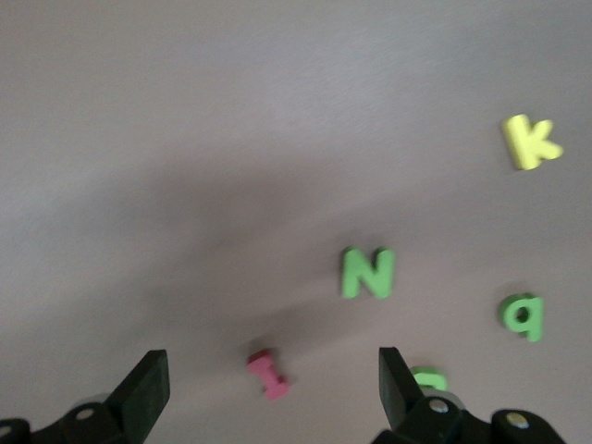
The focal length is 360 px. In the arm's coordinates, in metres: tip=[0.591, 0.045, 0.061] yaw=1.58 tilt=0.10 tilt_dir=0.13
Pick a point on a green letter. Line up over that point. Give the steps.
Green letter: pixel (358, 270)
Spot straight below the gripper: (278, 294)
Offset right in the picture ≈ 0.050 m
Offset up in the picture ≈ 0.018 m
Picture right, in the arm's axes = (cos(yaw), sin(yaw)) = (cos(1.58), sin(1.58)) = (-0.009, 1.000)
Picture up, in the arm's axes = (-sin(yaw), cos(yaw)) = (-1.000, -0.009)
Move = offset right · picture right + offset up · picture up = 0.050 · (-0.009, 1.000) + 0.018 · (-1.000, -0.009) = (-0.018, 0.050) m
New position = tip + move = (0.591, 0.045) + (-0.018, 0.050) = (0.573, 0.095) m
Distance to move = √((-0.018)² + 0.050²) = 0.053 m
Lined up before the move (within 0.02 m)? 0.053 ≥ 0.02, so no
